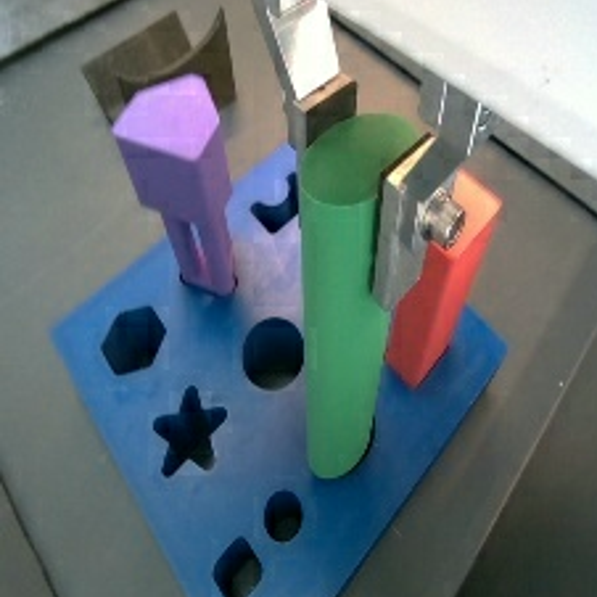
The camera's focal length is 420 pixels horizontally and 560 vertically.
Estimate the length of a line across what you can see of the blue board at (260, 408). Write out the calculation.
True size ≈ 23.2 cm
Edge pixels: (116, 281), (389, 522)
Size in pixels = √((389 - 116)² + (522 - 281)²) = 364 px
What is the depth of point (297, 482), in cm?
24.9
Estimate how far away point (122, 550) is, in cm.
27.7
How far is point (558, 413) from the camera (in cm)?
31.7
